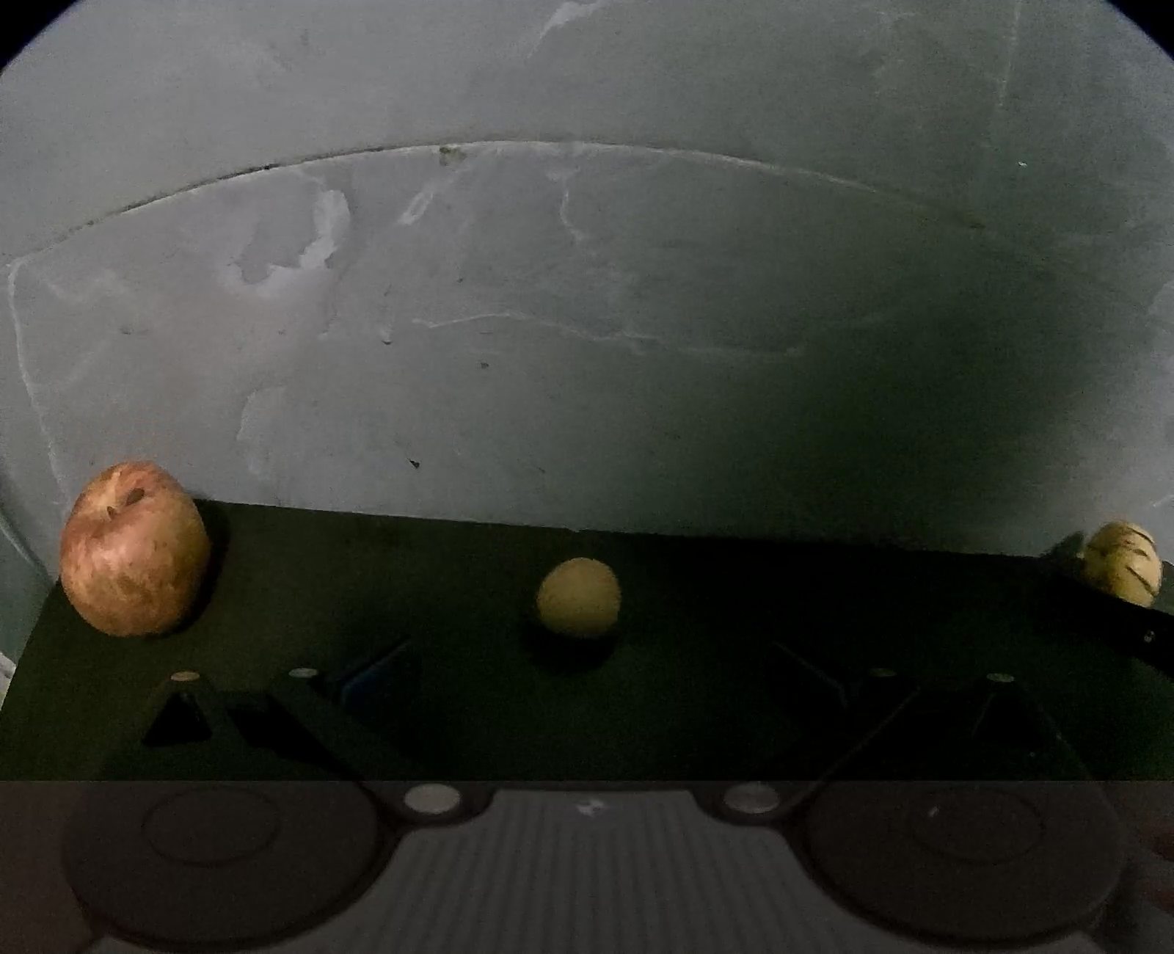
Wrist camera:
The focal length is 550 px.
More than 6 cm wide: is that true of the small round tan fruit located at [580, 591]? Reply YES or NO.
NO
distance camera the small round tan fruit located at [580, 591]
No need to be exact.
17 cm
